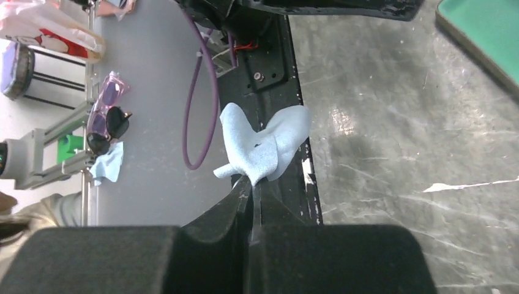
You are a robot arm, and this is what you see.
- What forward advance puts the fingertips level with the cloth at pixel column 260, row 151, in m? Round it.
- 0.01 m.
